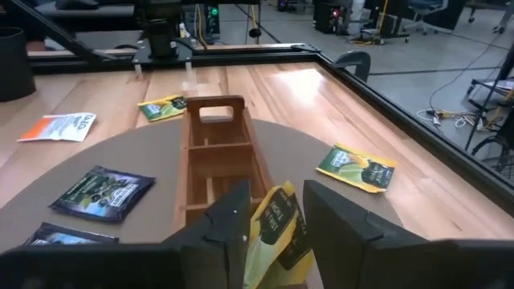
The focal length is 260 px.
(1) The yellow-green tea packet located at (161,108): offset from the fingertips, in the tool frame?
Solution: The TCP reaches the yellow-green tea packet located at (161,108) after a tool-frame translation of 16.1 cm left, 3.5 cm down and 31.2 cm forward.
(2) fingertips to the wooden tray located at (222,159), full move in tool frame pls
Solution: The TCP reaches the wooden tray located at (222,159) after a tool-frame translation of 4.6 cm left, 5.2 cm down and 15.0 cm forward.
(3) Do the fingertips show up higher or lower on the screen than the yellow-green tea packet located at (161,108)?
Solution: In the picture, the fingertips appear lower than the yellow-green tea packet located at (161,108).
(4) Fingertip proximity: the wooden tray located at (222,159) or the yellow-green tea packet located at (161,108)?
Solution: The fingertips lie closer to one of the wooden tray and the yellow-green tea packet located at (161,108): the wooden tray.
